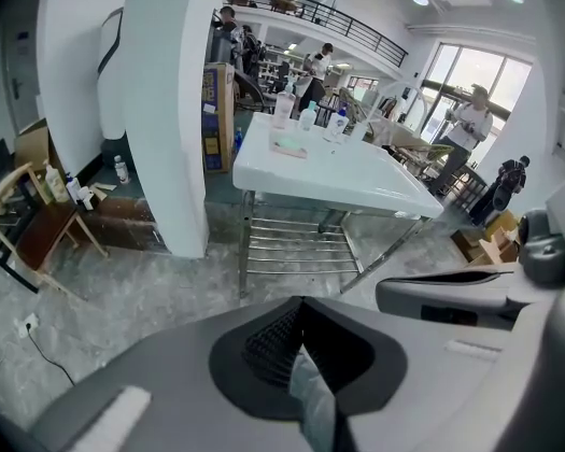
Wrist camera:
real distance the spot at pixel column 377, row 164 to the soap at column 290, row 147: 18.4 in.
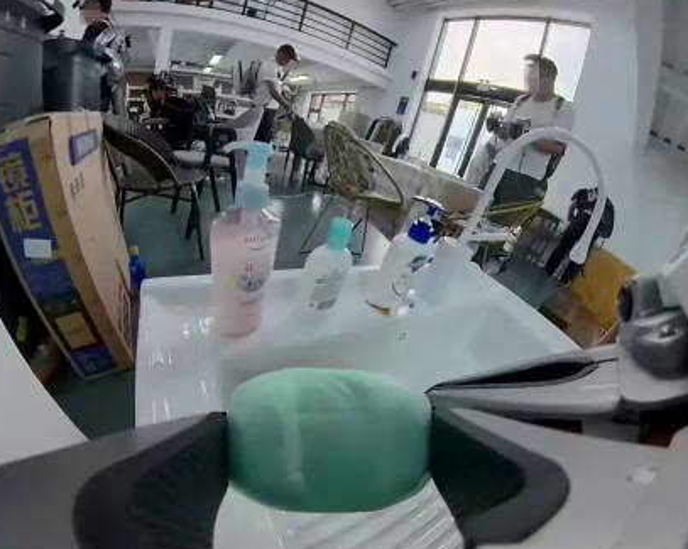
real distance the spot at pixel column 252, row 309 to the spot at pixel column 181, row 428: 8.0 in.
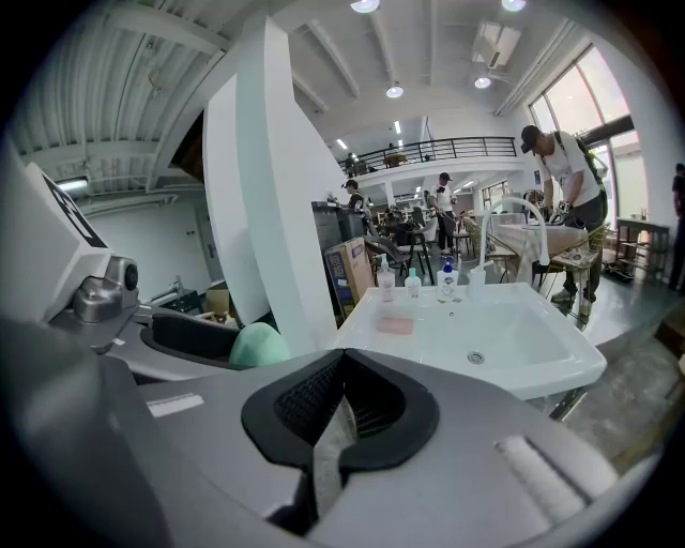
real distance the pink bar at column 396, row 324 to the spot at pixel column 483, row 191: 260.8 in.
